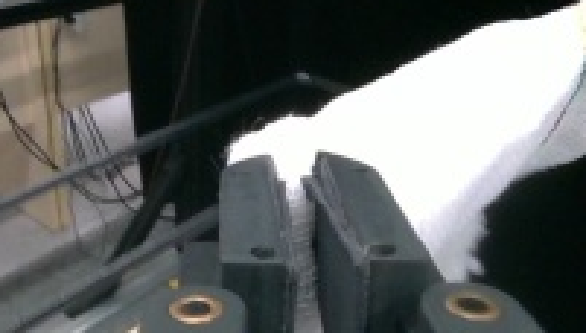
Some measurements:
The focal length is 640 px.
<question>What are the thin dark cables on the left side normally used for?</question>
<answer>They normally carry power or data between devices.</answer>
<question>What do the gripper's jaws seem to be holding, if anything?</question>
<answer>They seem to be pinching a piece of white cloth.</answer>
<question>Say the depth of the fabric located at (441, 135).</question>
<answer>13.4 centimetres.</answer>
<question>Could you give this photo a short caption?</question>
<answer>Close-up view from a robot gripper</answer>
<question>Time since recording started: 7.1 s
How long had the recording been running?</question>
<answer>7.1 seconds</answer>
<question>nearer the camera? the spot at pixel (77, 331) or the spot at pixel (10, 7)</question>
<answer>The spot at pixel (10, 7).</answer>
